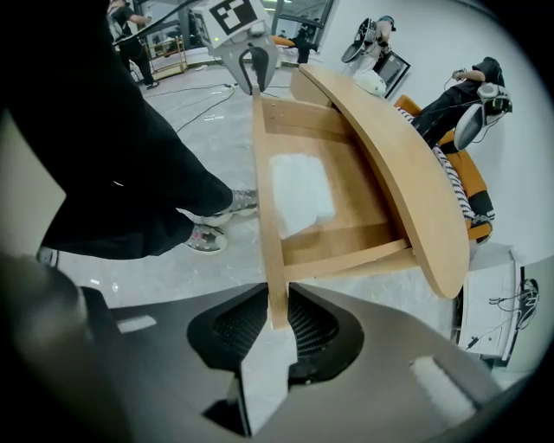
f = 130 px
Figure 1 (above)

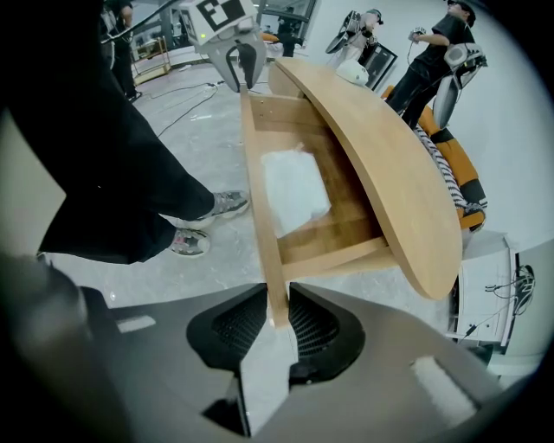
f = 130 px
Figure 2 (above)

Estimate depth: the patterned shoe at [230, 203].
about 490 mm
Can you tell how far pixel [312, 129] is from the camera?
about 285 mm
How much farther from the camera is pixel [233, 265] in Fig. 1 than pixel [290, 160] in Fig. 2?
308 mm
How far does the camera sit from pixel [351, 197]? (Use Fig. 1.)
about 227 mm
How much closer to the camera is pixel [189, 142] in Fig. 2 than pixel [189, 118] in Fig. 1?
106 mm
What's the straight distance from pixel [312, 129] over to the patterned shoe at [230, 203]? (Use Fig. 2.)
about 379 mm
